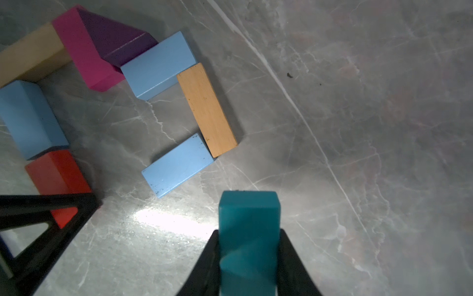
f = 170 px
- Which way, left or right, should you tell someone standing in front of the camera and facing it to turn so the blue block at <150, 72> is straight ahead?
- Right
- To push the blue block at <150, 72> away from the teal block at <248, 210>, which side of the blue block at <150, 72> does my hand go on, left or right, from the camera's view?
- Right
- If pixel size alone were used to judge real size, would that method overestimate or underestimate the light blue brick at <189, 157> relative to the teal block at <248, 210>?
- Underestimate
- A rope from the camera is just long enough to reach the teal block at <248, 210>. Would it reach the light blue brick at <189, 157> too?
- No
